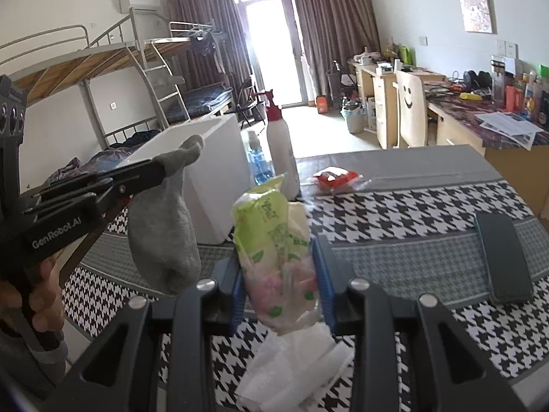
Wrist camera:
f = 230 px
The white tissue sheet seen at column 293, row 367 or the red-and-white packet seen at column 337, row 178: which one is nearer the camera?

Pretty sure it's the white tissue sheet.

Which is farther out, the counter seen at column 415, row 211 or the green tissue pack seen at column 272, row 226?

the counter

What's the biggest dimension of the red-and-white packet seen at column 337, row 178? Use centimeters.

Maybe 8.1 cm.

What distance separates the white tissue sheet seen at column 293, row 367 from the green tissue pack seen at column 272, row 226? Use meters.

Estimated: 0.175 m.

